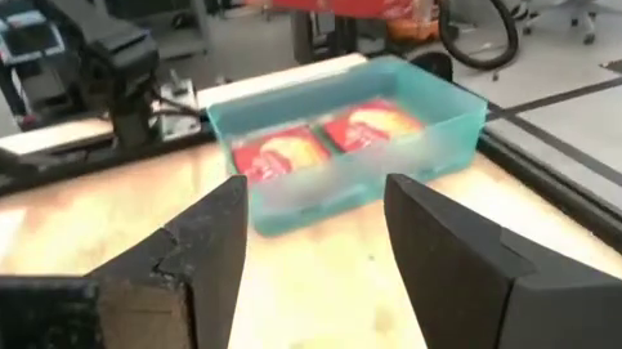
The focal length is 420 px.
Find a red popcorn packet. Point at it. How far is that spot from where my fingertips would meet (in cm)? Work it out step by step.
Where the fingertips would meet: pixel (315, 190), depth ≈ 10.9 cm
Red popcorn packet: pixel (377, 121), depth ≈ 48.0 cm
Forward = object depth − fingertip depth = 48.0 − 10.9 = 37.1 cm
Right of the fingertips ≈ 10.8 cm
Down from the fingertips ≈ -1.6 cm
Straight-line distance = √(forward² + right² + down²) = √(37.1² + 10.8² + (-1.6)²) = 38.7 cm
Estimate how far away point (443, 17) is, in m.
2.781
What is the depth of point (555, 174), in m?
0.361
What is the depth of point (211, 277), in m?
0.068
